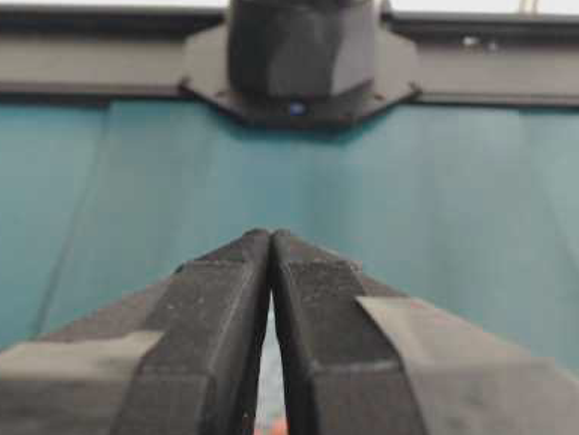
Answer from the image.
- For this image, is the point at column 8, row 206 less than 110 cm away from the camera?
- yes
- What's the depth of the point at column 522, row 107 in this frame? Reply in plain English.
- The camera's distance to the point at column 522, row 107 comes out to 74.4 cm.
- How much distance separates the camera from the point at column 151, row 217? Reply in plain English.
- The depth of the point at column 151, row 217 is 61.0 cm.
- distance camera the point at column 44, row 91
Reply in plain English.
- In this image, the depth of the point at column 44, row 91 is roughly 74.6 cm.
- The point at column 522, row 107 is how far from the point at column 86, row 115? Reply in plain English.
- As the crow flies, the point at column 86, row 115 to the point at column 522, row 107 is 33.8 cm.
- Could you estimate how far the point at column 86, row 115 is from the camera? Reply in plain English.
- The depth of the point at column 86, row 115 is 73.9 cm.
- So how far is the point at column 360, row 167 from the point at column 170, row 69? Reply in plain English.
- The point at column 170, row 69 lies at a distance from the point at column 360, row 167 of about 20.7 cm.
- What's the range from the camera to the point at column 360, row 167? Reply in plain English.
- The depth of the point at column 360, row 167 is 66.5 cm.
